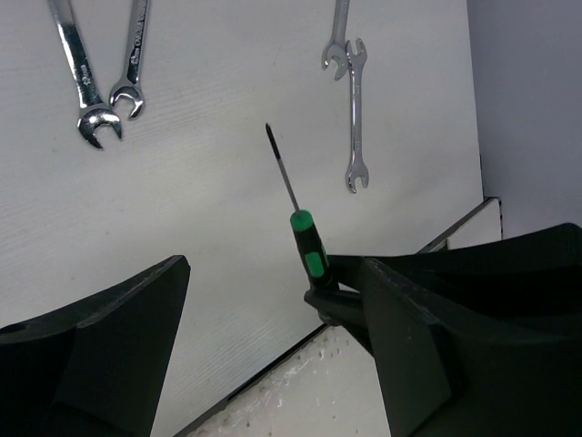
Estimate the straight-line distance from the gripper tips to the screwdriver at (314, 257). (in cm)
approximately 2.4 centimetres
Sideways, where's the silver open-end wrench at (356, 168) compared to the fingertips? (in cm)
right: 8.6 centimetres
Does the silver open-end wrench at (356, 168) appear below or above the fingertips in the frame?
above
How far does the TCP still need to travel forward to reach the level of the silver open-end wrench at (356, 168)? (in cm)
approximately 23.4 centimetres
